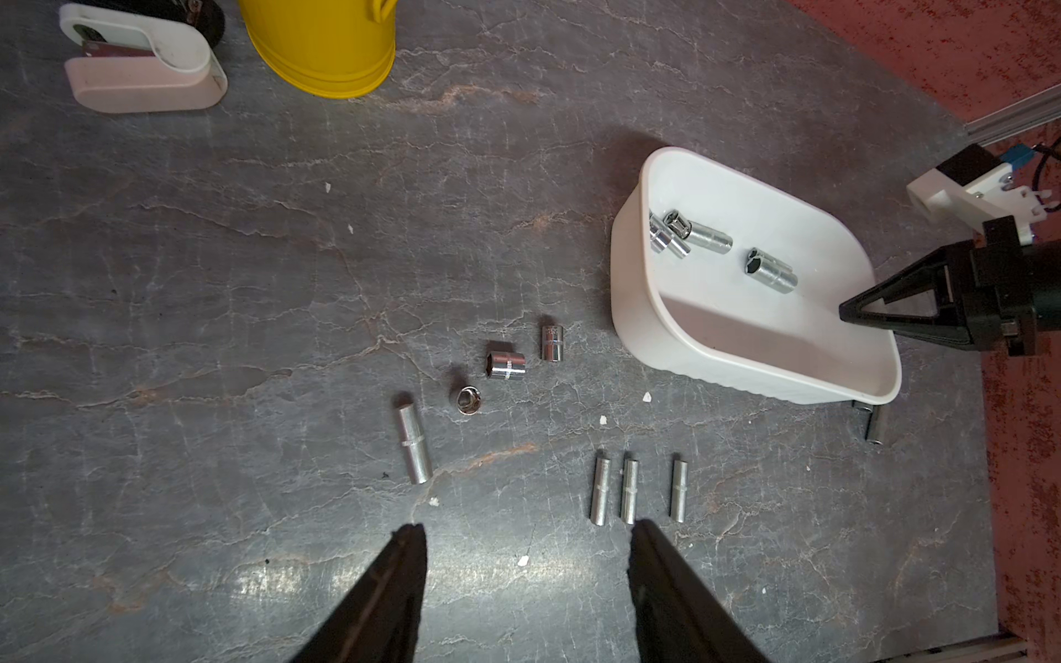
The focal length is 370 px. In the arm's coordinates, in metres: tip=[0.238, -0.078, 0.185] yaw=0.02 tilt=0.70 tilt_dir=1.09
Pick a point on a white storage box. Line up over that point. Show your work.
White storage box: pixel (702, 321)
Going straight down, the gripper lands at: (432, 439)
Offset right in the image: about 0.242 m
Offset up in the image: about 0.088 m
Image right, in the arm's axes = (cos(yaw), sin(yaw)) = (cos(0.02), sin(0.02)) = (1.000, 0.020)
Image up, in the arm's axes = (-sin(yaw), cos(yaw)) = (-0.020, 1.000)
Move = offset right * image right + offset up * image up = 0.242 * (1.000, 0.020) + 0.088 * (-0.020, 1.000) = (0.240, 0.093) m
Target = tip + move = (0.238, -0.078) + (0.240, 0.093) = (0.478, 0.015) m
Distance to move = sqrt(0.240^2 + 0.093^2) = 0.257 m
Lined up to begin with (within 0.02 m)? 0.257 >= 0.02, so no
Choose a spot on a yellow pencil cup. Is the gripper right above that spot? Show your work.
Yellow pencil cup: pixel (326, 42)
Going straight down, the gripper lands at: (432, 439)
Offset right in the image: about -0.073 m
Offset up in the image: about 0.219 m
Image right, in the arm's axes = (cos(yaw), sin(yaw)) = (cos(0.02), sin(0.02)) = (1.000, 0.020)
Image up, in the arm's axes = (-sin(yaw), cos(yaw)) = (-0.020, 1.000)
Move = offset right * image right + offset up * image up = -0.073 * (1.000, 0.020) + 0.219 * (-0.020, 1.000) = (-0.077, 0.218) m
Target = tip + move = (0.238, -0.078) + (-0.077, 0.218) = (0.161, 0.140) m
Distance to move = sqrt((-0.077)^2 + 0.218^2) = 0.231 m
Lined up (within 0.02 m)? 0.231 >= 0.02, so no
